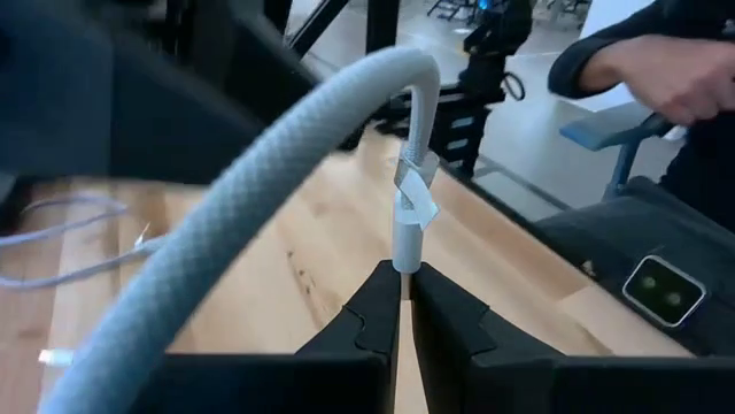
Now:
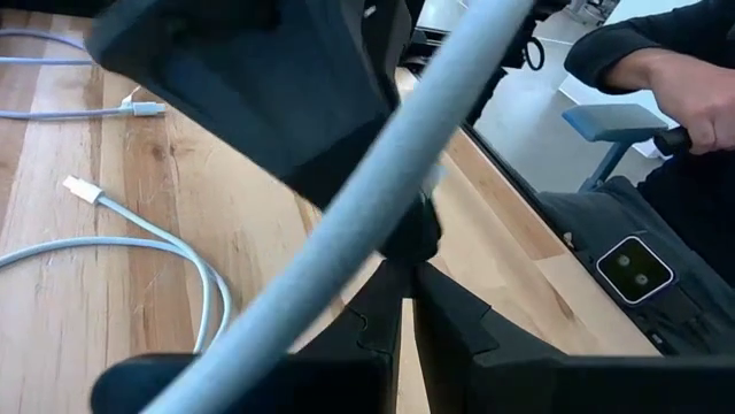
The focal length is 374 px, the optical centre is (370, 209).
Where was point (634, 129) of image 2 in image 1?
[636, 127]
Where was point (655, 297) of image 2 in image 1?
[694, 316]
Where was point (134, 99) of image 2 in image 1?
[145, 238]
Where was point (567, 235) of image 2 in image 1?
[587, 264]
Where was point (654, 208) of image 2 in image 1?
[683, 201]
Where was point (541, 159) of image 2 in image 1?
[560, 169]
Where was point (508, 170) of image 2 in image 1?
[510, 210]
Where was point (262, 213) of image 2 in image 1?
[274, 321]
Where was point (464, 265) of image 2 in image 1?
hidden
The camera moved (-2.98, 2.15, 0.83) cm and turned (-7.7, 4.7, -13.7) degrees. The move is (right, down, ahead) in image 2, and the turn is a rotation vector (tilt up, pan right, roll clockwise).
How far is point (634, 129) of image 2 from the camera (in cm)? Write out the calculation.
Match in image 1: (636, 127)
Lens distortion: small
Corrected for the turn = (636, 127) rotated by (7.7, -4.7, 13.7) degrees = (616, 140)
Disparity in x = 616 − 634 = -18 px
Pixels from centre = 616 − 370 = 246 px
Depth = (focal length × move right − pixels from centre × move ahead) ÷ disparity = (374 × (-2.98) − 246 × 0.83) ÷ (-18) = (-1114.52 − 204.18) ÷ (-18) = -1318.7 ÷ (-18) = 73.3 cm
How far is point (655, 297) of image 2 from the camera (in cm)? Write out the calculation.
Match in image 1: (694, 316)
Lens distortion: small
Corrected for the turn = (694, 316) rotated by (7.7, -4.7, 13.7) degrees = (608, 321)
Disparity in x = 608 − 655 = -47 px
Pixels from centre = 608 − 370 = 238 px
Depth = (focal length × move right − pixels from centre × move ahead) ÷ disparity = (374 × (-2.98) − 238 × 0.83) ÷ (-47) = (-1114.52 − 197.54) ÷ (-47) = -1312.06 ÷ (-47) = 27.9 cm
